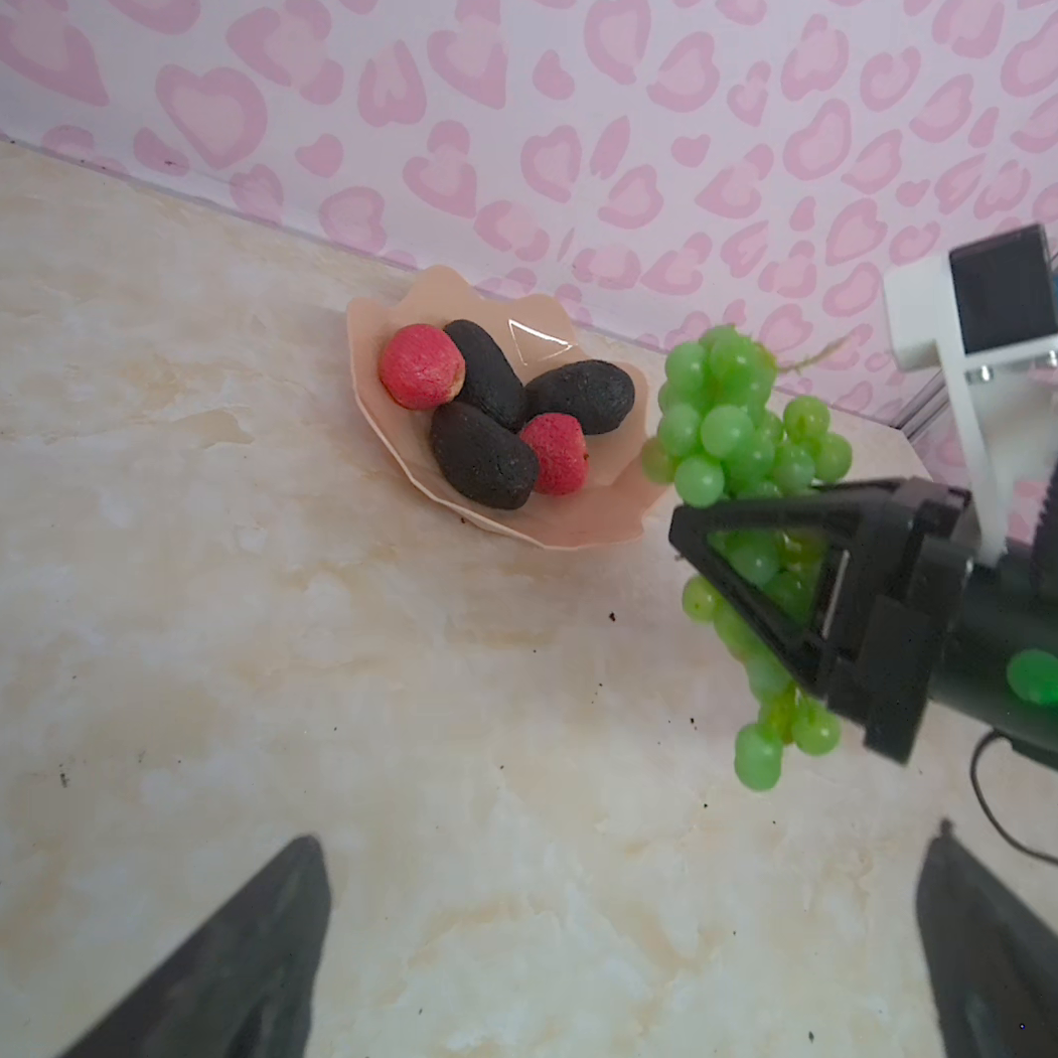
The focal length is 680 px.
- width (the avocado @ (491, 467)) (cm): 5.0
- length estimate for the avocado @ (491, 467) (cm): 8.3
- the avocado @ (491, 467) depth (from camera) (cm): 44.7
